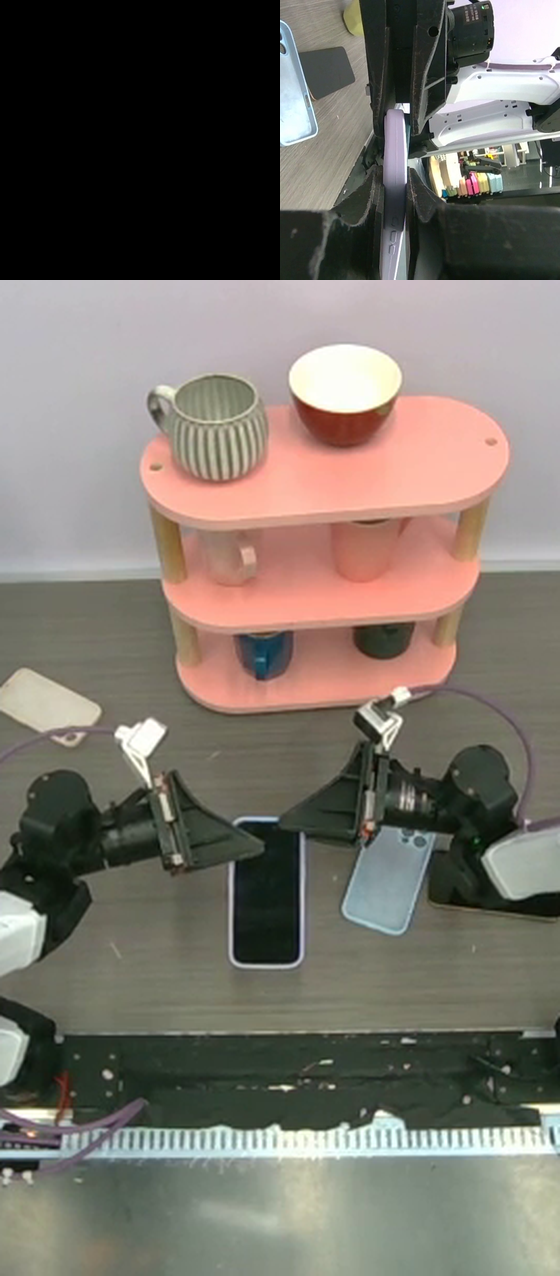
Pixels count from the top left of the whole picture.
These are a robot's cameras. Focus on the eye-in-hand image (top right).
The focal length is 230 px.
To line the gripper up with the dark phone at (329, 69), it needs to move 12.1 cm left.
